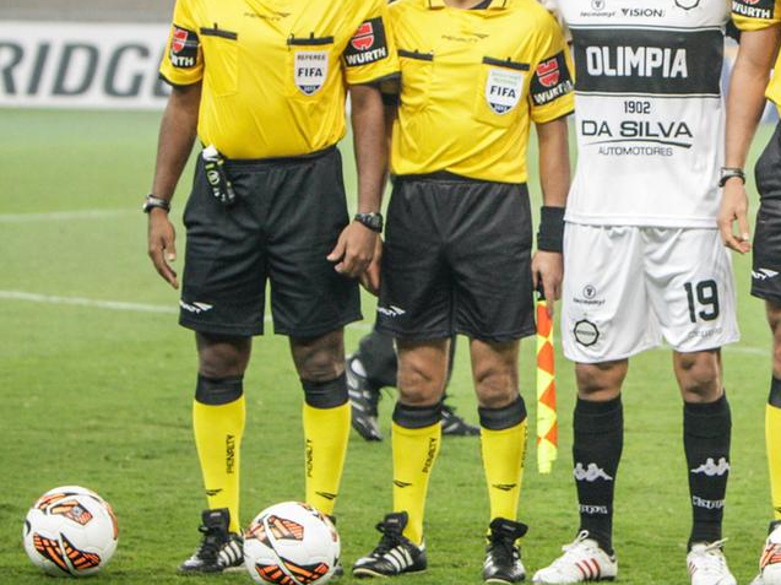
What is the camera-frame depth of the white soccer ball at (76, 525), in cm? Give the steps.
Edge pixels: (21, 531), (118, 531)
Physical span parallel to the image plane: about 29.0 cm
Span in the image = 118 - 21 = 97 px
Focal length: about 3720 px
Distance = focal length * physical span / span in the image = 3720 * 29.0 / 97 = 1112.2 cm
